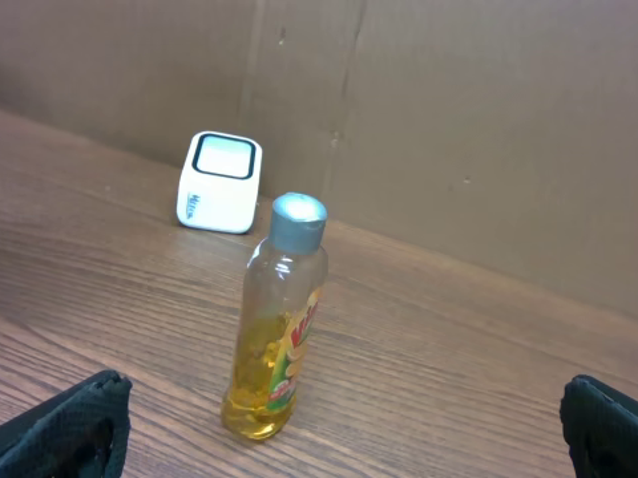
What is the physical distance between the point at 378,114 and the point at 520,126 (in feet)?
0.608

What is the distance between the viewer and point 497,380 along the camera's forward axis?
39.5 centimetres

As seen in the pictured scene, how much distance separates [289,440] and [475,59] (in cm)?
47.4

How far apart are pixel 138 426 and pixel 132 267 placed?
0.191m

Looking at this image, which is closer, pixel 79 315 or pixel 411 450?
pixel 411 450

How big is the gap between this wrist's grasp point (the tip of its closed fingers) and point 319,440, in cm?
23.3

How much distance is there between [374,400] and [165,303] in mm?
203

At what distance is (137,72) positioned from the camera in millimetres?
668

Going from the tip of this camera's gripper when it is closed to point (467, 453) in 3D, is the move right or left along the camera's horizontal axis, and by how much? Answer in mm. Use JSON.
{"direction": "right", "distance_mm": 103}

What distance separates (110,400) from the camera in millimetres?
91

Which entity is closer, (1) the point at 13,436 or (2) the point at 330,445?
(1) the point at 13,436

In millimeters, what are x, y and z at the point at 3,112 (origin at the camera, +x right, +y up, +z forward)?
(-515, 209, 748)

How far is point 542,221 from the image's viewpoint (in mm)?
563

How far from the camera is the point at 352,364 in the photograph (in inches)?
14.84

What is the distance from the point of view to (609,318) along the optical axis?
1.833 ft

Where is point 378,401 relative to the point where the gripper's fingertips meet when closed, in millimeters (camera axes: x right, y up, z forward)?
(40, -96, 248)

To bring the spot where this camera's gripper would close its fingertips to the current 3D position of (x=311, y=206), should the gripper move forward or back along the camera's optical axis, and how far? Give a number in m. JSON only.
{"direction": "forward", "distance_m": 0.147}

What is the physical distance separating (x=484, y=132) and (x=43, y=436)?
0.566 m

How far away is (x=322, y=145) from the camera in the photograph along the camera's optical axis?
0.619 metres

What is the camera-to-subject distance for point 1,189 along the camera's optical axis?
52.1cm

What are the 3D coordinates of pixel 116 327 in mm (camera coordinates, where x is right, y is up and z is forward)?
(-163, -71, 362)

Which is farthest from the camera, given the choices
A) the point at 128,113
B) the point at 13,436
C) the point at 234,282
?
the point at 128,113

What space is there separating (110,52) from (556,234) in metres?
0.701

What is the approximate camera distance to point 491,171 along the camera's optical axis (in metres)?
0.561

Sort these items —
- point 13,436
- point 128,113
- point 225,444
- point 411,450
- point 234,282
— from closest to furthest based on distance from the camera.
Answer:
1. point 13,436
2. point 225,444
3. point 411,450
4. point 234,282
5. point 128,113

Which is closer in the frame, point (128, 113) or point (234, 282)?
point (234, 282)

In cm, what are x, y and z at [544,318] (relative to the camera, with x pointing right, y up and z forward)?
(28.4, -10.0, 52.0)
